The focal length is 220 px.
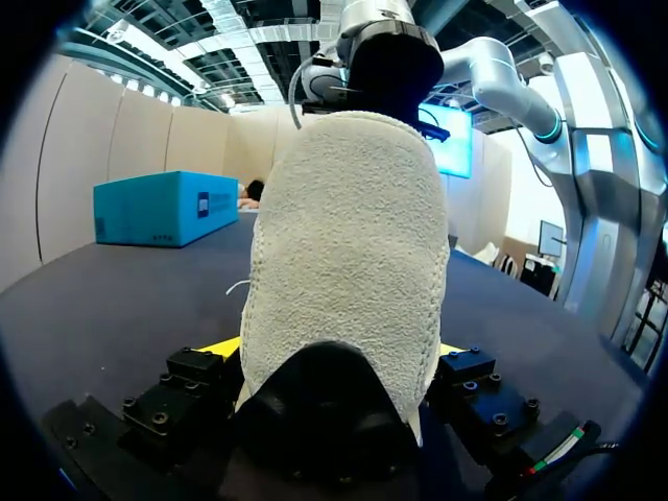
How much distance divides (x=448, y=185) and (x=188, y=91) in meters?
5.44

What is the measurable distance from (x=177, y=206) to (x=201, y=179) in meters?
0.10

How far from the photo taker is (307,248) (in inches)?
2.41

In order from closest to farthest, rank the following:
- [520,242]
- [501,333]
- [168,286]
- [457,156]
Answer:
[501,333] < [168,286] < [457,156] < [520,242]

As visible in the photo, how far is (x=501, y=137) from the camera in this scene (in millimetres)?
2045

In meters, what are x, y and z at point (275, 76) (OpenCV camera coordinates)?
(-1.161, -3.625, 3.274)

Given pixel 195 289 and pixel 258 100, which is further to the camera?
pixel 258 100

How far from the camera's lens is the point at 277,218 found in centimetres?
6.5

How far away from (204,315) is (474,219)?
8.814 feet

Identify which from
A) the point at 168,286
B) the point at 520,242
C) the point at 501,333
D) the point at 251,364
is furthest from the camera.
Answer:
the point at 520,242

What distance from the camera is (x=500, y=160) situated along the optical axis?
6.661 ft

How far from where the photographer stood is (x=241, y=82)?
11.254 feet

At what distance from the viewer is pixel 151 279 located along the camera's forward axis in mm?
206

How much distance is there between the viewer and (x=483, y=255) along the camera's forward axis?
1705 millimetres

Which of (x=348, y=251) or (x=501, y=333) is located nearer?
(x=348, y=251)

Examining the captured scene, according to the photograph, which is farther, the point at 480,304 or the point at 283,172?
the point at 480,304

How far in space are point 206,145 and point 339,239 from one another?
280.1 cm

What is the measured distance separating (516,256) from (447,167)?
1.70 metres

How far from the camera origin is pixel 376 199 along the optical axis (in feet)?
0.20

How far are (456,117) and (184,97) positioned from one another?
17.724ft

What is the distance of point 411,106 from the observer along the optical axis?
15.1 cm

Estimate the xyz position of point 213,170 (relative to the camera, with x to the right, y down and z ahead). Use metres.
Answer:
(-1.441, -1.030, 2.259)

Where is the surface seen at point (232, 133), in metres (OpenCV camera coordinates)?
(-1.240, -1.519, 2.231)
